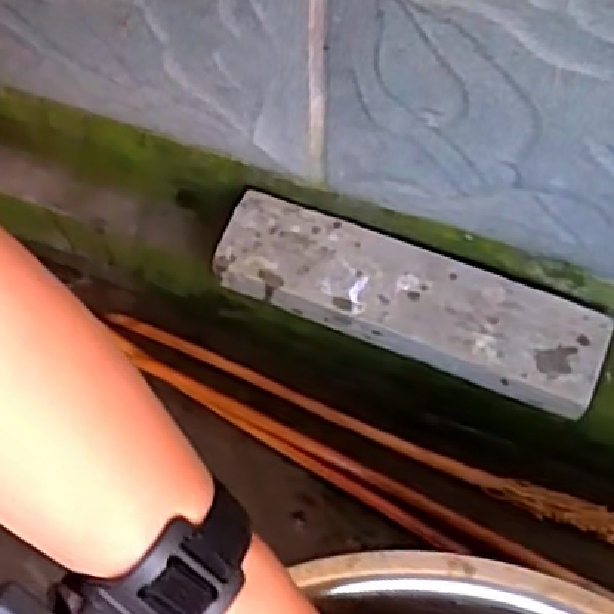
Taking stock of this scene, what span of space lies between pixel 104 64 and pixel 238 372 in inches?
9.45

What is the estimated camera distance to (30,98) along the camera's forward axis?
24.50 inches

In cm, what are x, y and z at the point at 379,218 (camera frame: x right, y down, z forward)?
(4.6, -5.8, 55.6)

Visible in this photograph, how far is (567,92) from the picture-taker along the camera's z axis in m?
0.419

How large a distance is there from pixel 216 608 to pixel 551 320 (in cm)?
29.4

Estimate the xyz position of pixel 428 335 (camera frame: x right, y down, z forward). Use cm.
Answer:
(7.1, 1.6, 52.7)

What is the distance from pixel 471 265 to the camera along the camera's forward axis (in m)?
0.541

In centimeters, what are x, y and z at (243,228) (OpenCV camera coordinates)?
(-4.4, -5.3, 56.9)

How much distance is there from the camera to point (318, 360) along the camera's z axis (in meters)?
0.638

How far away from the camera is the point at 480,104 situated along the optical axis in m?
0.447

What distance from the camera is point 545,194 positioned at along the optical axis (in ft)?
1.565

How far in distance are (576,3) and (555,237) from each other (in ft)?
0.501

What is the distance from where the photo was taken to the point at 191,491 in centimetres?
30.4

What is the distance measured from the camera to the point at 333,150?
52.5 cm

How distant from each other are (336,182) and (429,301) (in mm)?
96

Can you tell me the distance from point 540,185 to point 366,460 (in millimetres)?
224

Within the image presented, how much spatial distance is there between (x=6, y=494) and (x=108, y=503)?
36mm

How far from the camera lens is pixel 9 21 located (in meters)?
0.551
